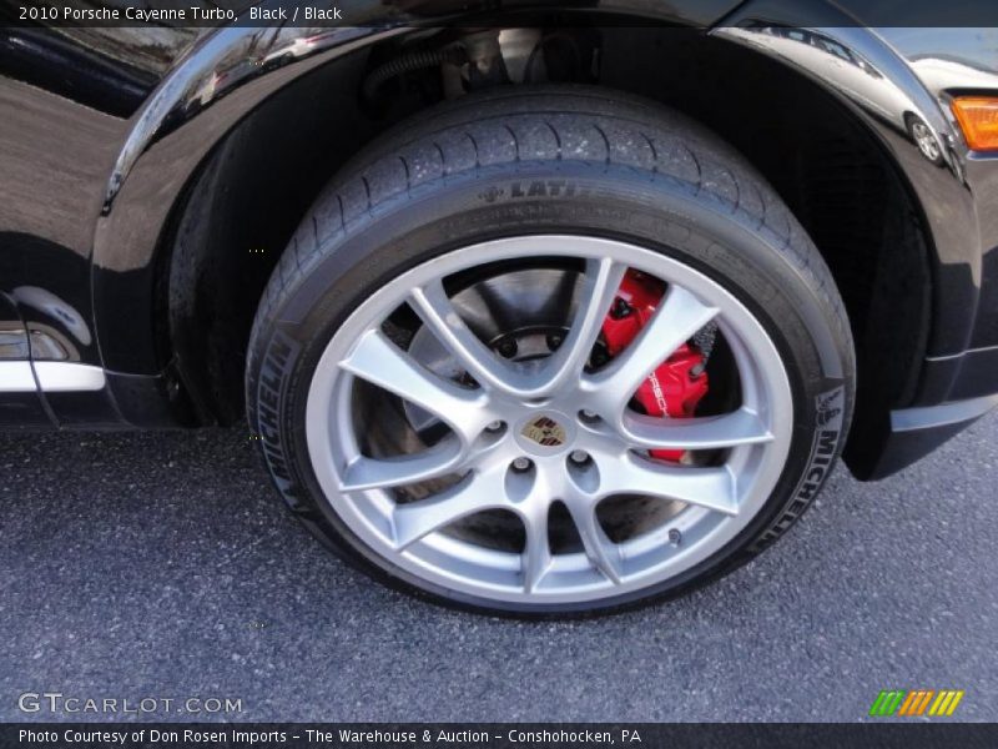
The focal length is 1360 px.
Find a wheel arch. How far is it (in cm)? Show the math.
Pixel: (251, 137)
Edge pixels: (101, 219), (962, 200)
Apparent size = sqrt((962 - 101)^2 + (219 - 200)^2) = 861 px
Real size: about 100.2 cm
Distance = focal length * real size / apparent size = 1360 * 100.2 / 861 = 158.3 cm
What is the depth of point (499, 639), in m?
1.813
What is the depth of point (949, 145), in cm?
149.5
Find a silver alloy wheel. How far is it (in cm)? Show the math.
Pixel: (549, 433)
Edge pixels: (310, 441), (789, 426)
Apparent size = sqrt((789 - 310)^2 + (441 - 426)^2) = 479 px
Real size: about 59.9 cm
Distance = focal length * real size / apparent size = 1360 * 59.9 / 479 = 170.1 cm
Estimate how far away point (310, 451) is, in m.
1.667
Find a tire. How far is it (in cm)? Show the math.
Pixel: (535, 241)
Edge pixels: (251, 361), (850, 351)
Apparent size = sqrt((850 - 251)^2 + (361 - 351)^2) = 599 px
Real size: about 72.0 cm
Distance = focal length * real size / apparent size = 1360 * 72.0 / 599 = 163.5 cm
